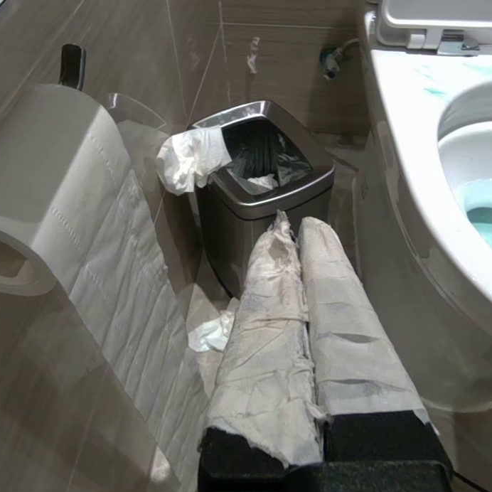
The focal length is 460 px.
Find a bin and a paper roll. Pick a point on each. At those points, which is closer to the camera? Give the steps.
Bin: pixel (271, 144), depth: about 80.0 cm
Paper roll: pixel (47, 193), depth: about 22.3 cm
Compare the depths: 22.3 < 80.0
Answer: paper roll
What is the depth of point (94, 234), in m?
0.261
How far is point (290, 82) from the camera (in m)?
1.098
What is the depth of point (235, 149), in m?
0.811
